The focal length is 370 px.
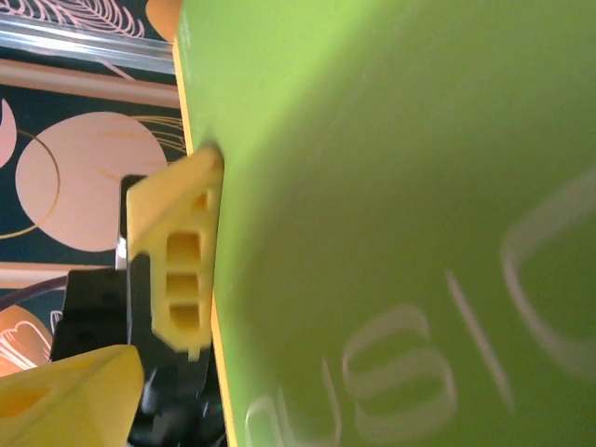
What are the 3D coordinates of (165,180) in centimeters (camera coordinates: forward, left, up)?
(11.8, 4.3, 1.5)

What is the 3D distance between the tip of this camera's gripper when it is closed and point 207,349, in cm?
4.4

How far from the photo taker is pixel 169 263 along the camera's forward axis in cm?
11.1

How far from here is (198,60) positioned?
14.5 cm

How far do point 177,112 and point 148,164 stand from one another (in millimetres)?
115

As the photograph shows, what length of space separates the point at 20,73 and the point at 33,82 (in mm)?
25

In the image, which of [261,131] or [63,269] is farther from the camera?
[63,269]

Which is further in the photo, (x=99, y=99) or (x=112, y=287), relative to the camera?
(x=99, y=99)

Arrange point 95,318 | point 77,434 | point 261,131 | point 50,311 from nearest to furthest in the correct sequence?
point 77,434
point 261,131
point 95,318
point 50,311

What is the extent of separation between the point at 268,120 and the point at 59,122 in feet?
2.310

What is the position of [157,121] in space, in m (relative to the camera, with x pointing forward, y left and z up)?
(0.690, 0.264, 0.200)

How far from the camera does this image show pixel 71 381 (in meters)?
0.072

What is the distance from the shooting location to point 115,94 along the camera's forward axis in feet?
2.210

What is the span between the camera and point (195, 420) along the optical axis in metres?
0.143

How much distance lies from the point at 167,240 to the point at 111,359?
3.9 centimetres

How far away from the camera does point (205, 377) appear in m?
0.126

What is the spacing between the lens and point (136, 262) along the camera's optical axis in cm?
10.6

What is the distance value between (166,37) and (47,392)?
71.9 centimetres

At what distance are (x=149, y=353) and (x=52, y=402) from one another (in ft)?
0.164

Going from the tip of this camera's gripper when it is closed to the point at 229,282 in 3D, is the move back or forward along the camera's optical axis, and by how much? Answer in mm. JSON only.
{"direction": "forward", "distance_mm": 23}

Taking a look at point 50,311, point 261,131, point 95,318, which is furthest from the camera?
point 50,311

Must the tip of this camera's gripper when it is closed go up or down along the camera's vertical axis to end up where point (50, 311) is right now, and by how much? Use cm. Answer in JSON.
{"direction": "down", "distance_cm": 10.6}

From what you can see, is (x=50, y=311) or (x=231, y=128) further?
(x=50, y=311)

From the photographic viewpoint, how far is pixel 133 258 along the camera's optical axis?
106mm

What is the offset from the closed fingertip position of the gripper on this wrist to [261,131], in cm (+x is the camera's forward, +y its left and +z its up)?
(0.9, 1.2, 6.1)

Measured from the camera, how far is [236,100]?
4.54 inches

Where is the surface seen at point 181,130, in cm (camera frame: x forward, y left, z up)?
(70.0, 22.2, 18.5)
